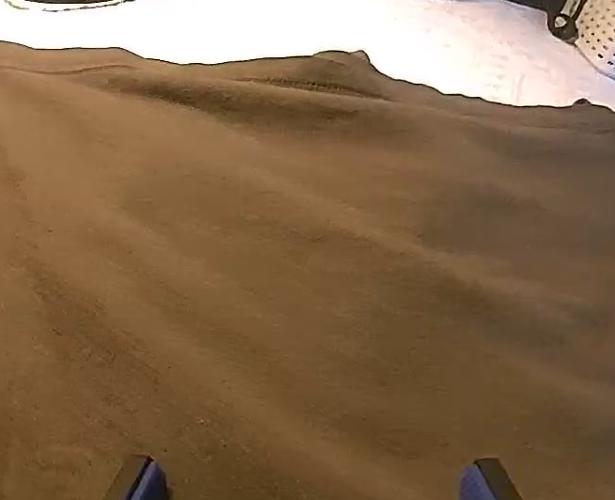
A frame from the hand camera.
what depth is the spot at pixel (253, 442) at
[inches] About 5.0 inches
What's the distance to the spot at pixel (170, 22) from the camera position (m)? About 0.268 meters
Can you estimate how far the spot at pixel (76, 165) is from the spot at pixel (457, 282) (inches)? About 5.1 inches
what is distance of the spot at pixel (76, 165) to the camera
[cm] About 17.3 centimeters
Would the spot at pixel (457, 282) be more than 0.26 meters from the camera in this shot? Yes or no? No
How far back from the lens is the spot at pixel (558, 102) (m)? About 0.357 meters
